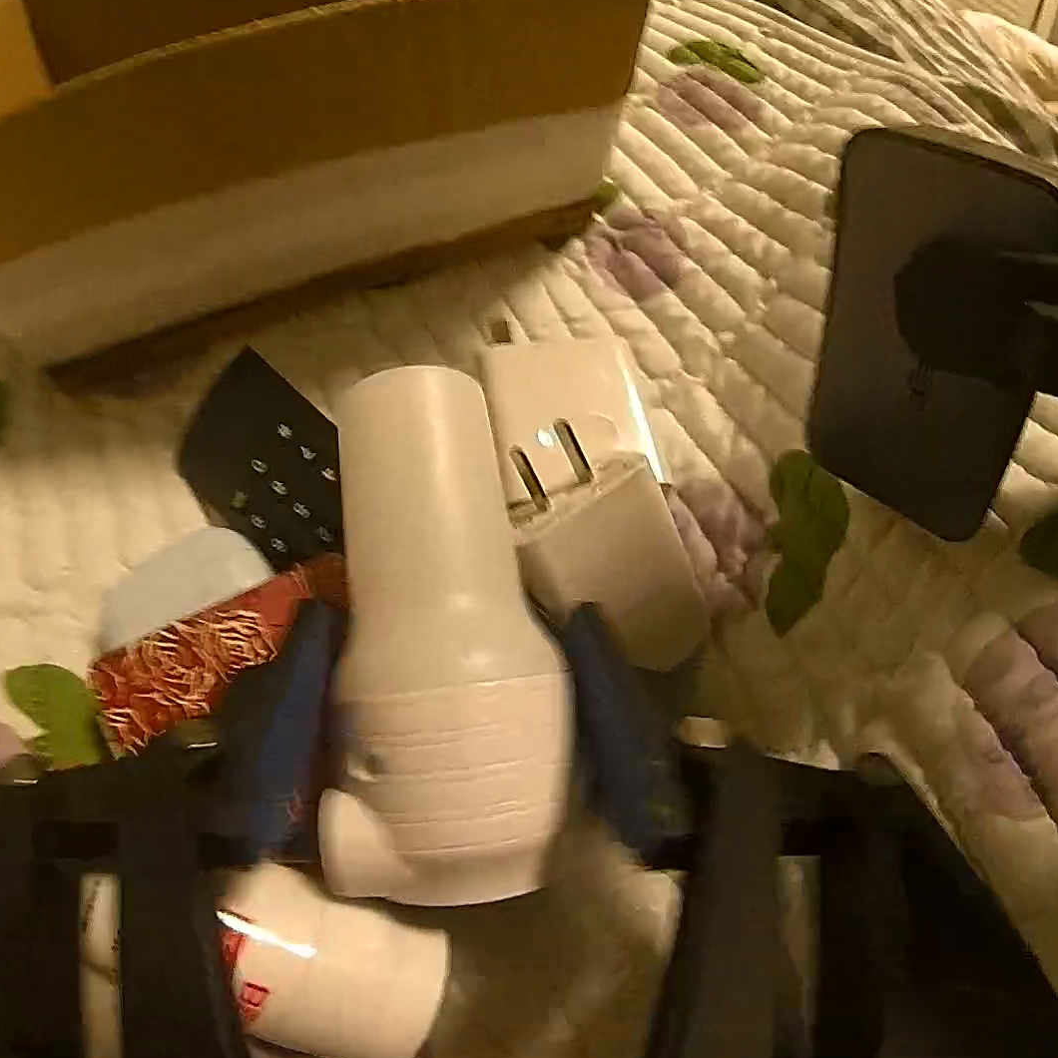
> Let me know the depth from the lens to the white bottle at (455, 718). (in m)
0.087 metres.
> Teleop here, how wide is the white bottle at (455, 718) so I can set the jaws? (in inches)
1.4 inches.
